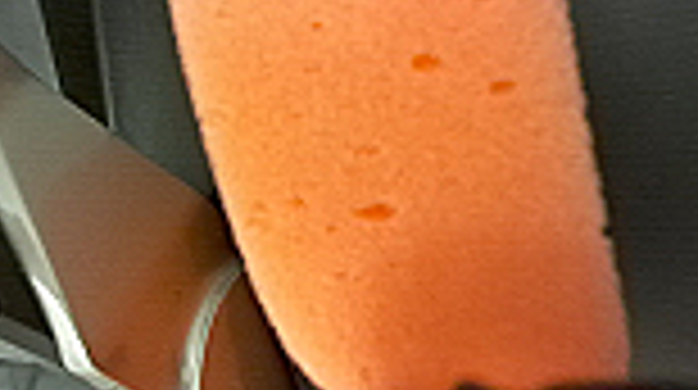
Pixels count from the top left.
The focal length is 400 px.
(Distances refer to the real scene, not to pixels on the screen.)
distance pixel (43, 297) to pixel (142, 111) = 20.5 cm.
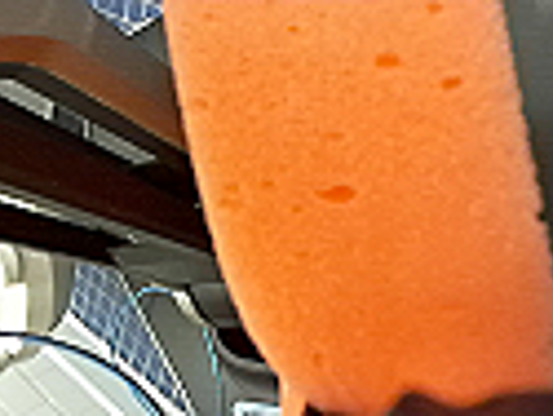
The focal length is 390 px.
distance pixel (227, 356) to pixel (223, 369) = 5.0 cm.
